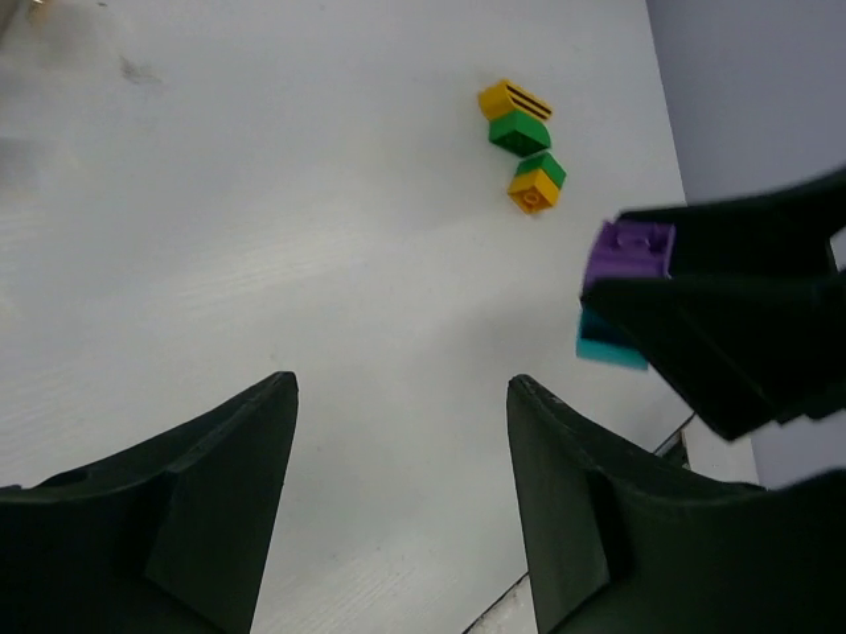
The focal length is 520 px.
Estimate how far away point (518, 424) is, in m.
0.130
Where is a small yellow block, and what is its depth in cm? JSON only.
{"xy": [533, 190], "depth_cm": 44.7}
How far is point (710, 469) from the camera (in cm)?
67.1
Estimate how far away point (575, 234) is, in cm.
51.8
